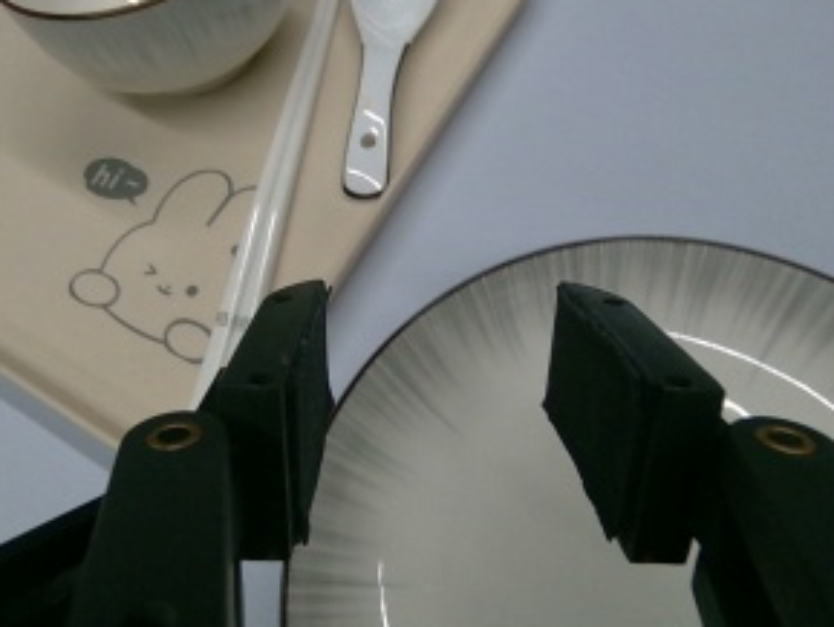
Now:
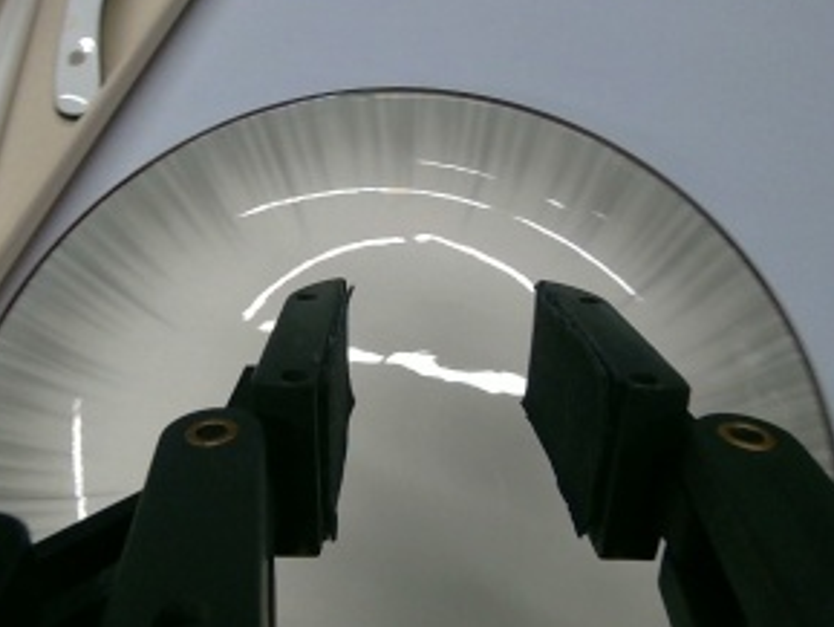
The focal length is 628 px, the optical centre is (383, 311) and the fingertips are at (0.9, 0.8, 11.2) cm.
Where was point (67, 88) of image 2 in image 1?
[358, 167]
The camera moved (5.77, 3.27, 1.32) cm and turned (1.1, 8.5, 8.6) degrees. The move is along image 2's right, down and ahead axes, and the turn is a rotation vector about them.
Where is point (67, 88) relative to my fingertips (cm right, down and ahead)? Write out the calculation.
In image 1: (358, 167)
Lens distortion: small
Without the rotation = (358, 167) rotated by (-1.1, -8.5, -8.6) degrees = (243, 189)
Shift in x = 243 - 67 = 176 px
Pixels from centre = 243 - 383 = -140 px
Depth = (focal length * move right - pixels from centre * move ahead) / shift = (628 * 5.77 - (-140) * 1.32) / 176 = (3623.56 - (-184.8)) / 176 = 3808.36 / 176 = 21.6 cm
Right of the camera = (x - centre x) * depth / focal length = (67 - 383) * 21.6 / 628 = -10.9 cm
Down from the camera = (y - centre y) * depth / focal length = (88 - 311) * 21.6 / 628 = -7.7 cm
From the fingertips = (right, down, depth) - fingertips = (-10.9, -7.7, 21.6) - (0.9, 0.8, 11.2) = (-11.8, -8.5, 10.4) cm
Is that point where the fingertips would close? no
